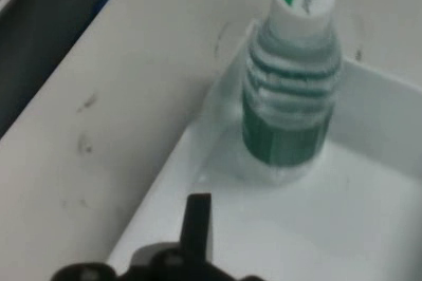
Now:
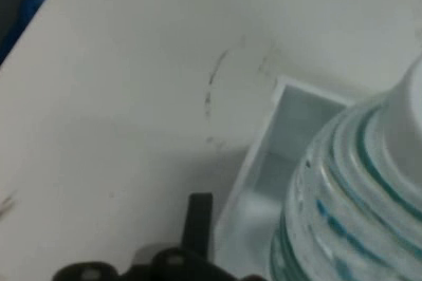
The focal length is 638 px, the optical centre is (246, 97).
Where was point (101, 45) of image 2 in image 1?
[152, 14]
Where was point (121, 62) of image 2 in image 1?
[163, 24]
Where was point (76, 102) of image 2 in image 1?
[135, 46]
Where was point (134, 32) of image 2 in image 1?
[173, 7]
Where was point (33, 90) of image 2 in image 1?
[109, 38]
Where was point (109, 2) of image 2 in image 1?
out of view
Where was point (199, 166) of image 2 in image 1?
[207, 85]
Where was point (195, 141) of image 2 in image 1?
[206, 71]
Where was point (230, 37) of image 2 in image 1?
[233, 13]
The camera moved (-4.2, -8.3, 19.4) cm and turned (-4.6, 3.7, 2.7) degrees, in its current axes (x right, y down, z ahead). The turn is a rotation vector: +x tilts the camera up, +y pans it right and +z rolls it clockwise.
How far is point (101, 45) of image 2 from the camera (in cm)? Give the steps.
In image 1: (152, 14)
Lens distortion: small
Without the rotation = (152, 14) rotated by (4.6, -3.7, -2.7) degrees = (103, -34)
Disparity in y = -34 - 45 = -79 px
Pixels from centre = -34 - 97 = -131 px
Depth = (focal length * move down - pixels from centre * move ahead) / disparity = (638 * (-8.3) - (-131) * 19.4) / (-79) = (-5295.4 - (-2541.4)) / (-79) = -2754 / (-79) = 34.9 cm
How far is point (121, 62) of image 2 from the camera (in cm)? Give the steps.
In image 1: (163, 24)
Lens distortion: small
Without the rotation = (163, 24) rotated by (4.6, -3.7, -2.7) degrees = (115, -24)
Disparity in y = -24 - 62 = -86 px
Pixels from centre = -24 - 97 = -121 px
Depth = (focal length * move down - pixels from centre * move ahead) / disparity = (638 * (-8.3) - (-121) * 19.4) / (-86) = (-5295.4 - (-2347.4)) / (-86) = -2948 / (-86) = 34.3 cm
